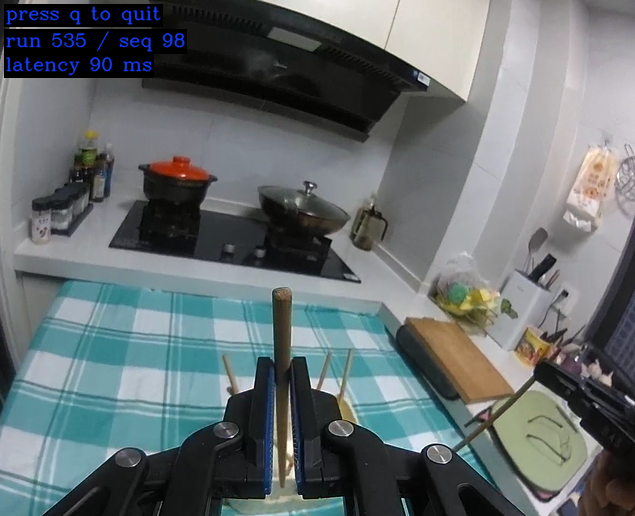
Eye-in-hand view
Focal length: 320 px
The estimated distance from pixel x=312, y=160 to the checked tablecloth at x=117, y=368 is 108.3cm.
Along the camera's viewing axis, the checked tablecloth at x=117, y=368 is 44.2cm out.
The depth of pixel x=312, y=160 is 128.7cm.
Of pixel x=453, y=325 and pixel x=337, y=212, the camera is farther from pixel x=337, y=212.
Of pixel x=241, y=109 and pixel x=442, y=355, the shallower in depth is pixel x=442, y=355.
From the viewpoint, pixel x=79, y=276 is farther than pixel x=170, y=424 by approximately 19.5cm.
